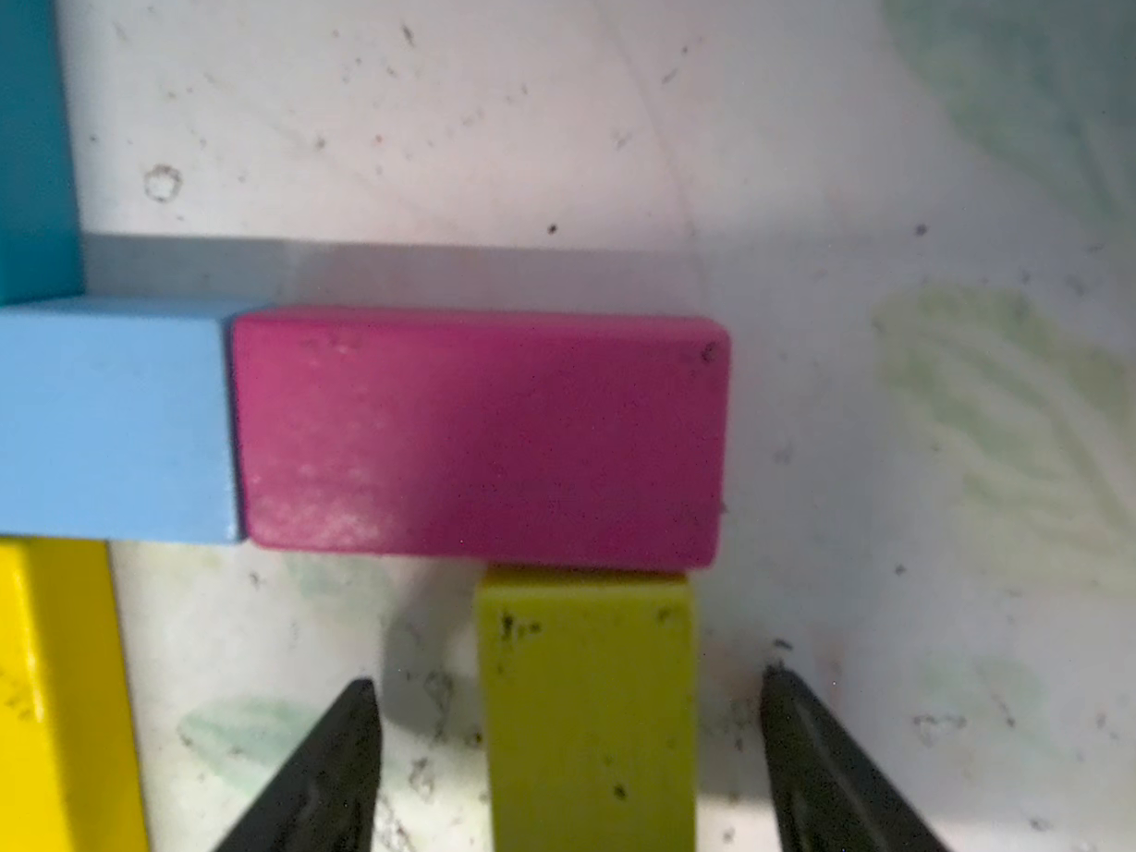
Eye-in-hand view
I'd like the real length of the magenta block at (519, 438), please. 5.9 centimeters
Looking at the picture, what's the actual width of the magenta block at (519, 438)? 2.9 centimeters
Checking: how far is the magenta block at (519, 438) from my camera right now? 7.5 centimeters
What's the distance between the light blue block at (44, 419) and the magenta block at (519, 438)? 5.9 centimeters
